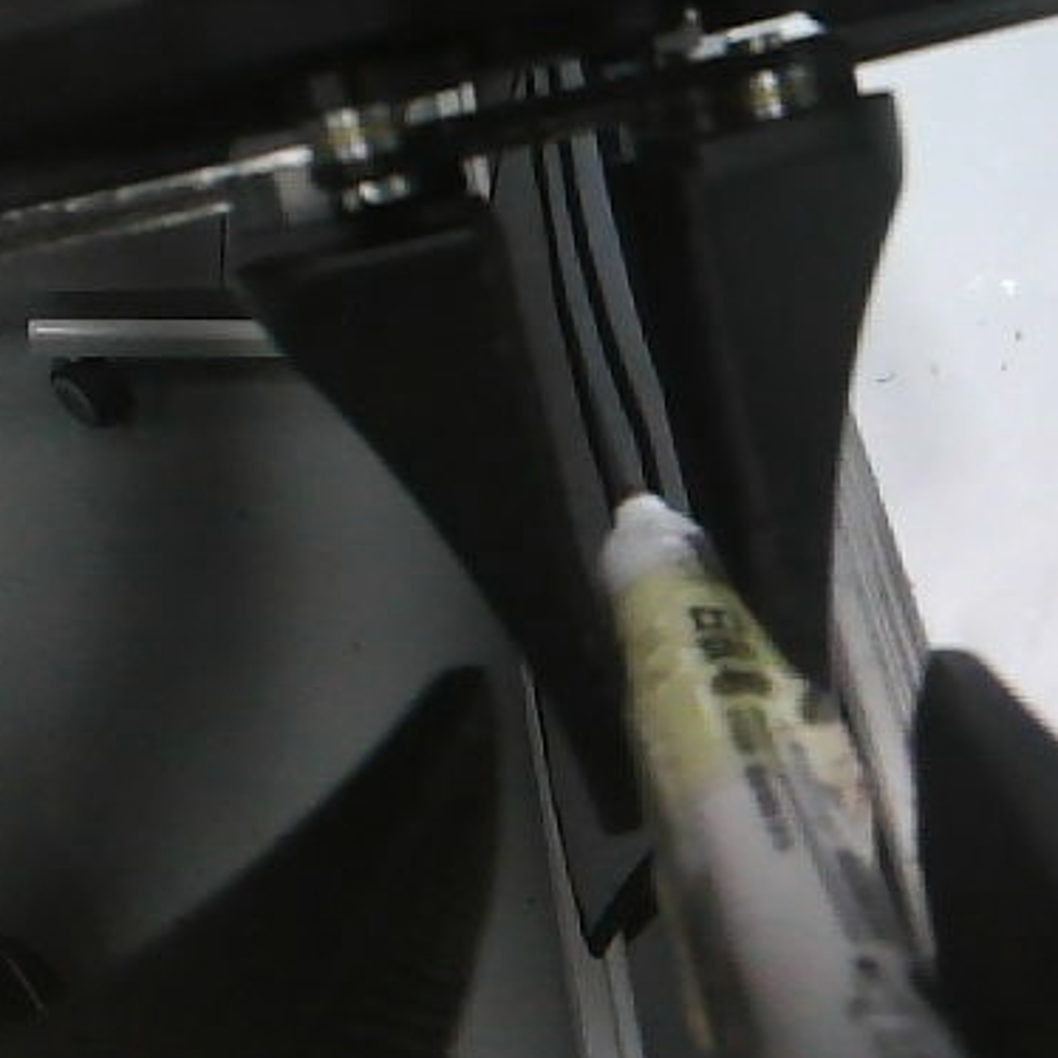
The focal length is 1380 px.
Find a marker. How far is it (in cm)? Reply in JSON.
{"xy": [770, 884], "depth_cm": 10.8}
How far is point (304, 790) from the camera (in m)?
1.144
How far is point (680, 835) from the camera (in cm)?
11.9
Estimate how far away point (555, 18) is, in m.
0.133
